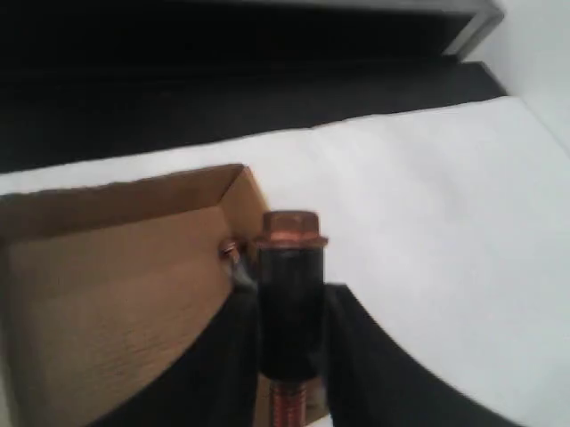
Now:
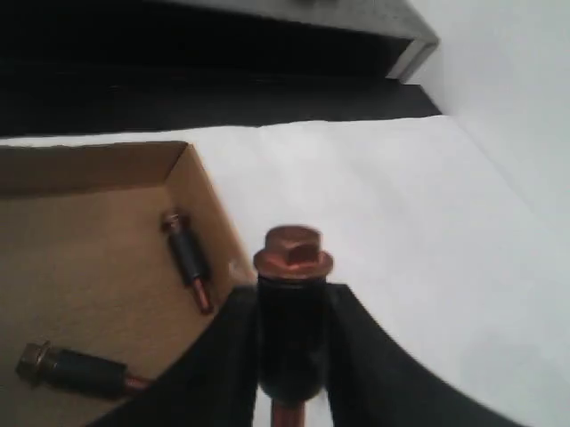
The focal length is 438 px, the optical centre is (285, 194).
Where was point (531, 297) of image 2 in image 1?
out of view
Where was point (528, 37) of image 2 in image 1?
out of view
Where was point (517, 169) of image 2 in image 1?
out of view
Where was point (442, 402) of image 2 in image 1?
on the gripper
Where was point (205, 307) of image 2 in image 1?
hidden
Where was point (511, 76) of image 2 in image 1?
out of view
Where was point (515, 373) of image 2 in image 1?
out of view
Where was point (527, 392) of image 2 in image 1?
out of view
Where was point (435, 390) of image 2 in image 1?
on the gripper
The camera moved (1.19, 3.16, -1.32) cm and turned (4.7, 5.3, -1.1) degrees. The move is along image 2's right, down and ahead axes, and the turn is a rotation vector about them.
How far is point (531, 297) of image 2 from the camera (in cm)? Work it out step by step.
Same point in image 1: out of view, so can't triangulate
Depth ≈ 39.0 cm
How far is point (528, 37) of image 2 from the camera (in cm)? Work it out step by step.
Same point in image 1: out of view, so can't triangulate
Depth ≈ 48.8 cm
